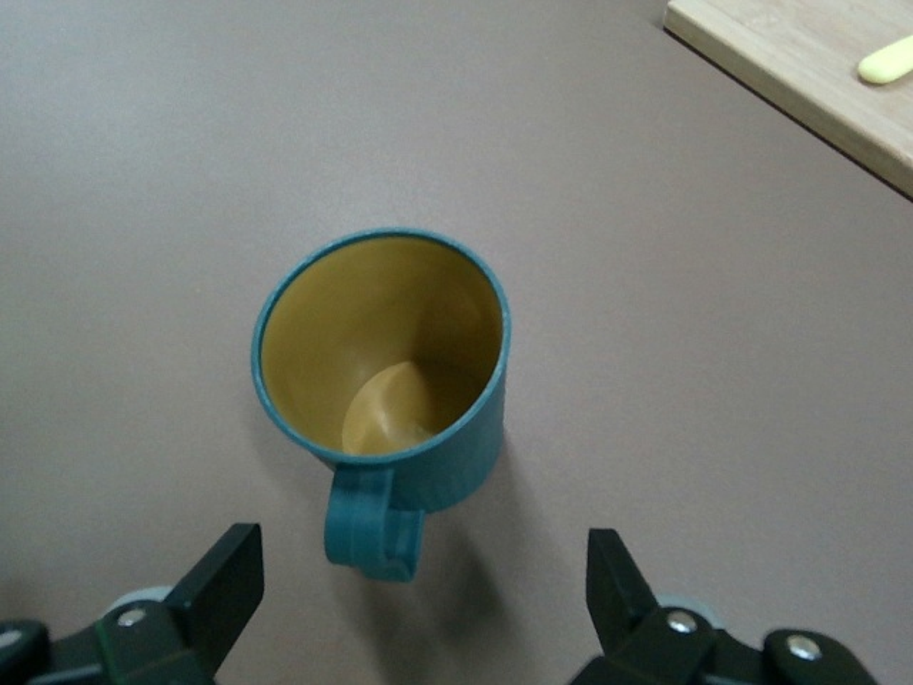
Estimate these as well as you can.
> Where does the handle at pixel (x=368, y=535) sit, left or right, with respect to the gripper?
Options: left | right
left
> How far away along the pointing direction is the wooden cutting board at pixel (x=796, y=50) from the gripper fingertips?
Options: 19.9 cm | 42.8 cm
19.9 cm
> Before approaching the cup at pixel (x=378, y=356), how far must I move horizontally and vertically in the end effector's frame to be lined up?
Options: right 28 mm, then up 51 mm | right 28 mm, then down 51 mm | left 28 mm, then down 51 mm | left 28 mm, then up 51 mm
left 28 mm, then up 51 mm
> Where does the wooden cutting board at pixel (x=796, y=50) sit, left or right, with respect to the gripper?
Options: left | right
right
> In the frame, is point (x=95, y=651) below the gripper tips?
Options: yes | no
yes
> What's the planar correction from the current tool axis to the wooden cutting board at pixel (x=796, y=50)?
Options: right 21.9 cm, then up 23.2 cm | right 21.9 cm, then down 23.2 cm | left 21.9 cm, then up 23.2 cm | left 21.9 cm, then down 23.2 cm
right 21.9 cm, then up 23.2 cm
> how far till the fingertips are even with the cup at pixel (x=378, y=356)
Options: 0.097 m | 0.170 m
0.097 m
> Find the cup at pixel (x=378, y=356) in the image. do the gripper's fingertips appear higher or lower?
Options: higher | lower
lower
